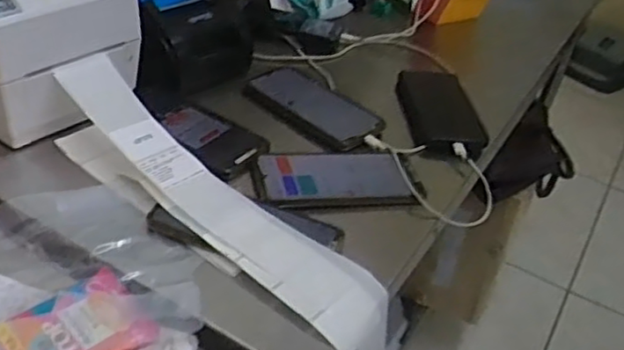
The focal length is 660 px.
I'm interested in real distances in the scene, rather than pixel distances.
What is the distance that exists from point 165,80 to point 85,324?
1.145ft

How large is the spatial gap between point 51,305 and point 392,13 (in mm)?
742

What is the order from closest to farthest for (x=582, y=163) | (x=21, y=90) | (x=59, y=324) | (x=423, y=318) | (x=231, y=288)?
(x=59, y=324) → (x=231, y=288) → (x=21, y=90) → (x=423, y=318) → (x=582, y=163)

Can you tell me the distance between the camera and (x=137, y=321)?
51.2 centimetres

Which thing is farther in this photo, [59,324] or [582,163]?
[582,163]

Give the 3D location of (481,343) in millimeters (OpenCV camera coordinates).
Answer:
(384, 383, 1501)

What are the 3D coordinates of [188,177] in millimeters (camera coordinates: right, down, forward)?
(-118, 2, 625)

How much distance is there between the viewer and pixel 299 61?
922 mm

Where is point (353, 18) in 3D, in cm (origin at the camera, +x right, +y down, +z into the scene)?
(6.7, -25.6, 109.7)

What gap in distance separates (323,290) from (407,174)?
0.636 ft

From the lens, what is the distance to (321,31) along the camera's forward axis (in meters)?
1.000

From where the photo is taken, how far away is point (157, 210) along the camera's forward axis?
1.959 feet

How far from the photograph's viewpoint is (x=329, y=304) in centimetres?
53.6

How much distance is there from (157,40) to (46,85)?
15.9 cm

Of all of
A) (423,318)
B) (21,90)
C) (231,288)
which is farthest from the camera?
(423,318)

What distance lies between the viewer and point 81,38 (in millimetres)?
651

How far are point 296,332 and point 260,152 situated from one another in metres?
0.232

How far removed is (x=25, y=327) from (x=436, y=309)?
1.035 m

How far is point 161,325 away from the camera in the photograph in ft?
1.688

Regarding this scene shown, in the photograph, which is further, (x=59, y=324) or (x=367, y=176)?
(x=367, y=176)

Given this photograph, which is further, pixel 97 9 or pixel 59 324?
pixel 97 9

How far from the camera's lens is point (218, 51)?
0.790 m

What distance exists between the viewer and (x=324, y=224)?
626 millimetres
